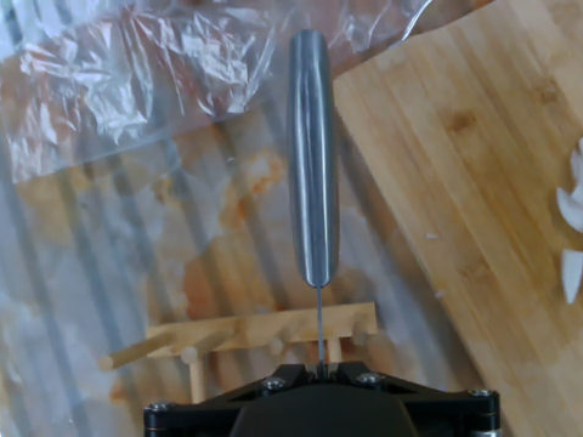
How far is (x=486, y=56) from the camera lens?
37.6 cm

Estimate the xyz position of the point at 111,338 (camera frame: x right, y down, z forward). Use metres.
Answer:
(-0.128, 0.085, 0.401)

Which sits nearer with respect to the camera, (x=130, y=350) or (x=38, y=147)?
(x=130, y=350)

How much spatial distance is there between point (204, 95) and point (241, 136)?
0.131ft

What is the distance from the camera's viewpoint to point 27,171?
1.378 ft

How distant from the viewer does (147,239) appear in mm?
406

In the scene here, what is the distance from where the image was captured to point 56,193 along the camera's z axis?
1.370ft

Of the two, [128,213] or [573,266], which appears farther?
[128,213]

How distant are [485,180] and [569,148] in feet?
0.20

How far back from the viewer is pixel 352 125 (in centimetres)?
38.2

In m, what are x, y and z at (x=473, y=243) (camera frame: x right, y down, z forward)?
(0.122, 0.017, 0.362)

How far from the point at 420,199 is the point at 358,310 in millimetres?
87

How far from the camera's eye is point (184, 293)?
39.8 centimetres

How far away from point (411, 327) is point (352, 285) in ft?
0.16

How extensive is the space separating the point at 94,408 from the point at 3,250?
0.13m

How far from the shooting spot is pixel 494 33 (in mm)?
377

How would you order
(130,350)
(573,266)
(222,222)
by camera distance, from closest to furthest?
(130,350)
(573,266)
(222,222)

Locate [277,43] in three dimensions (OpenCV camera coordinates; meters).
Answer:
(-0.010, -0.126, 0.398)

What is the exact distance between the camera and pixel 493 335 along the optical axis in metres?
0.35

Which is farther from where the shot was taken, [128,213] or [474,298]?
[128,213]

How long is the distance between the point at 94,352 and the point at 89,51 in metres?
0.22

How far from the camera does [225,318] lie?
15.04 inches

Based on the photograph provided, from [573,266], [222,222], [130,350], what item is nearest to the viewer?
[130,350]
